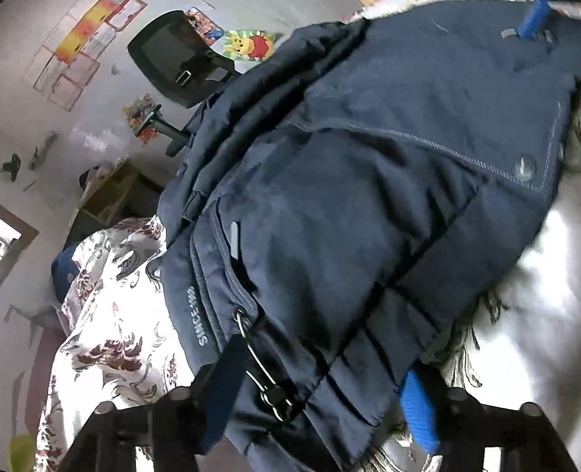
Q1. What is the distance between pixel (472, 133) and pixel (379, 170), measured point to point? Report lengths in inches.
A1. About 2.4 in

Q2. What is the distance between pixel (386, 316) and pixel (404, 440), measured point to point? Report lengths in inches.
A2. About 2.3 in

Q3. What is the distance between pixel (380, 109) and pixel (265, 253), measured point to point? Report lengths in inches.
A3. About 5.2 in

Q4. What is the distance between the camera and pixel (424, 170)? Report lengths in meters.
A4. About 0.121 m

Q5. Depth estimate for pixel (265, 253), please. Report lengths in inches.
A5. About 5.5 in

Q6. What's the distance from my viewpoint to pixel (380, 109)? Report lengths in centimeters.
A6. About 17.8 cm

